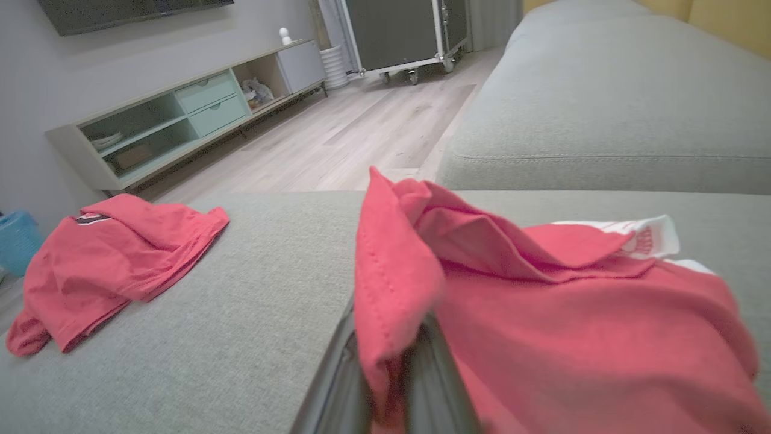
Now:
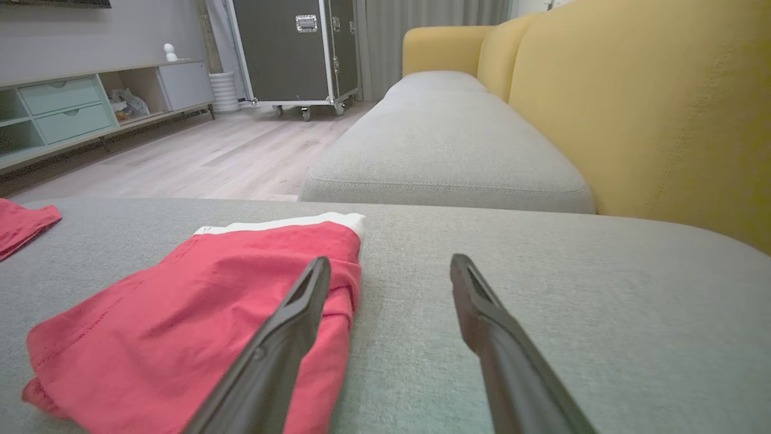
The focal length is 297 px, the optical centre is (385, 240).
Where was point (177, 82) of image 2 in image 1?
[294, 65]
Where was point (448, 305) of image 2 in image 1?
out of view
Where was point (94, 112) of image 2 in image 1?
[232, 104]
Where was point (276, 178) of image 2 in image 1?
[392, 151]
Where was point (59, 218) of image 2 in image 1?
[227, 221]
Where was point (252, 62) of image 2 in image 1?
[358, 31]
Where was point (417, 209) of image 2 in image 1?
[648, 202]
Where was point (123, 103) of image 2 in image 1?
[252, 93]
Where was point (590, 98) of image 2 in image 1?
out of view
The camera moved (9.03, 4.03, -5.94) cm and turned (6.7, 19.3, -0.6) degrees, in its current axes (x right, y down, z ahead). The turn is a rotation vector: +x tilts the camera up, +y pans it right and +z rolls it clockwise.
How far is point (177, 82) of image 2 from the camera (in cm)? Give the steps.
Same point in image 1: (294, 65)
Lens distortion: small
With the camera's turn undone = (294, 65) rotated by (-6.7, -19.3, 0.6) degrees = (180, 82)
Shift in x = 180 - 177 = 3 px, too small to triangulate
Estimated depth ≈ 221.5 cm
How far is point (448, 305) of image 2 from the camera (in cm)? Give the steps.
Same point in image 1: out of view, so can't triangulate
Estimated depth ≈ 21.0 cm
